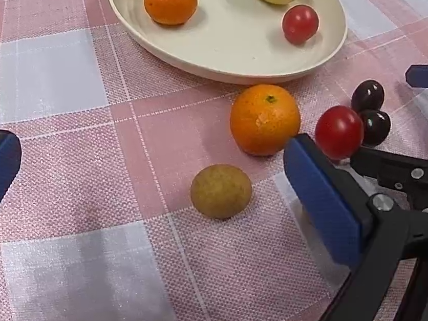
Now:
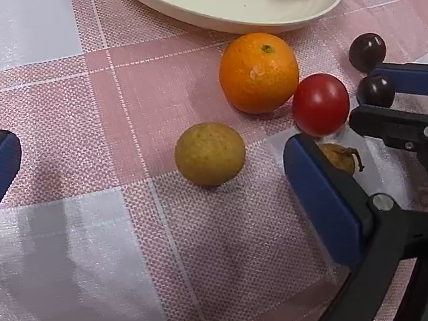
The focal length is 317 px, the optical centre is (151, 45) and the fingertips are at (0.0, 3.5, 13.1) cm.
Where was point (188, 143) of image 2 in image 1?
[201, 182]
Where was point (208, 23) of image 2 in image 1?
[219, 77]
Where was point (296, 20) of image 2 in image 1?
[299, 70]
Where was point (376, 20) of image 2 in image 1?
[377, 60]
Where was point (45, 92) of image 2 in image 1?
[75, 139]
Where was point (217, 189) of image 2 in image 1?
[227, 221]
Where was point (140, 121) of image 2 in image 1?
[159, 164]
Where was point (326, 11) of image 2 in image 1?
[329, 57]
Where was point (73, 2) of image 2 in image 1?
[98, 58]
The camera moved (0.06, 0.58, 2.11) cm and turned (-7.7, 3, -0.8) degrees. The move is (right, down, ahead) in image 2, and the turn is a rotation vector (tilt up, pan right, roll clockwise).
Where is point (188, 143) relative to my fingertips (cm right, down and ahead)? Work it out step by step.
In image 1: (201, 182)
Lens distortion: too large to triangulate
Estimated depth ≈ 11.1 cm
Right of the camera ≈ 1.3 cm
Down from the camera ≈ 3.6 cm
From the fingertips = (right, down, depth) − fingertips = (1.3, 3.6, 11.1) − (0.0, 3.5, 13.1) = (1.3, 0.1, -2.0) cm
Between the fingers? yes
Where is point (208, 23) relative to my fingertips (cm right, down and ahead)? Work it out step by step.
In image 1: (219, 77)
Lens distortion: too large to triangulate
Estimated depth ≈ 15.3 cm
Right of the camera = (x − centre x) × depth ÷ focal length = (208 − 151) × 15.3 ÷ 317 = 2.8 cm
Down from the camera = (y − centre y) × depth ÷ focal length = (23 − 45) × 15.3 ÷ 317 = -1.1 cm
From the fingertips = (right, down, depth) − fingertips = (2.8, -1.1, 15.3) − (0.0, 3.5, 13.1) = (2.8, -4.6, 2.2) cm
Between the fingers? no
